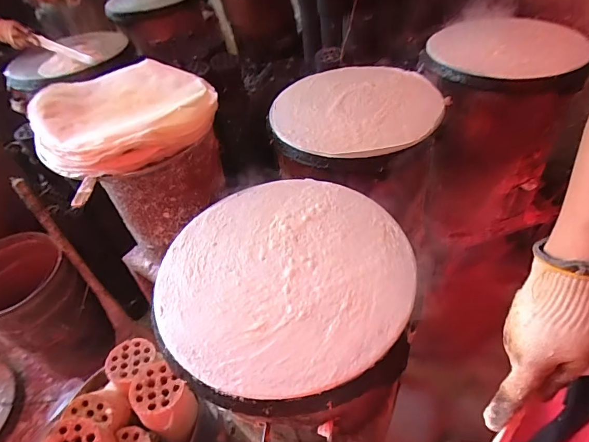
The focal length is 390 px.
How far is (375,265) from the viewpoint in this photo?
55.5 centimetres

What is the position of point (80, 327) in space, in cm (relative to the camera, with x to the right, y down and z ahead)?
(-67.0, 33.6, 122.0)

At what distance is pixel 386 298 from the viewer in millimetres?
519

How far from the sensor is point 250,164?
4.288ft

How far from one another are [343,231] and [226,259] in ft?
0.611

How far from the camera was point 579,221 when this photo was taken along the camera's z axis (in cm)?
33.0

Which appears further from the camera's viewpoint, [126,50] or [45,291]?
[126,50]

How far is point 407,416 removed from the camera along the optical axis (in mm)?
1168

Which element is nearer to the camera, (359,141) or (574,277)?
(574,277)

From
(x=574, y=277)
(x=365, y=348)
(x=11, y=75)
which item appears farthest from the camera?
(x=11, y=75)

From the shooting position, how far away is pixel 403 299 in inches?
20.31

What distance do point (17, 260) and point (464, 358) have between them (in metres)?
1.427

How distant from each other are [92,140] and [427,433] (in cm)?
116.3

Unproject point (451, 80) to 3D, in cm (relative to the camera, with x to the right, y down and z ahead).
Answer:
(38.9, -34.8, 95.9)

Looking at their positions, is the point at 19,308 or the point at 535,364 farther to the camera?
the point at 19,308

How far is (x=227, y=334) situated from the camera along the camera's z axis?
20.00 inches

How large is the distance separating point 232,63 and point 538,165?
1.015 m

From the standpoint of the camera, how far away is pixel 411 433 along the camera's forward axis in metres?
1.139

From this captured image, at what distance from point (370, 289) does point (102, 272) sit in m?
1.138

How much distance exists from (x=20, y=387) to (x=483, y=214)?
1.607m

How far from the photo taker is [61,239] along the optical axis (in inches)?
45.23

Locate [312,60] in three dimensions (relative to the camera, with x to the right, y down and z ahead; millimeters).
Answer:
(64, -578, 1393)

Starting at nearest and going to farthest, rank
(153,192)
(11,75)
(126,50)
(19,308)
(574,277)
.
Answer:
1. (574,277)
2. (153,192)
3. (19,308)
4. (11,75)
5. (126,50)
